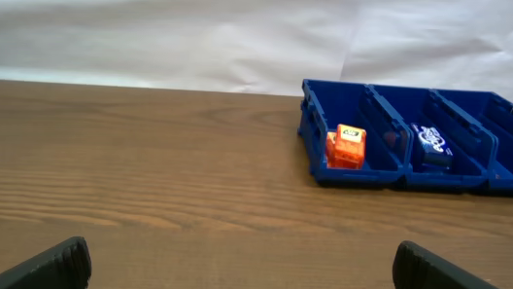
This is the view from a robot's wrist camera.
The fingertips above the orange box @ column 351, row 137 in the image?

no

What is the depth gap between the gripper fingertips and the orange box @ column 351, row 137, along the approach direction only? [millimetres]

about 300 mm

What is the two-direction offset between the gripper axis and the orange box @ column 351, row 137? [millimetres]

right: 129 mm; down: 99 mm

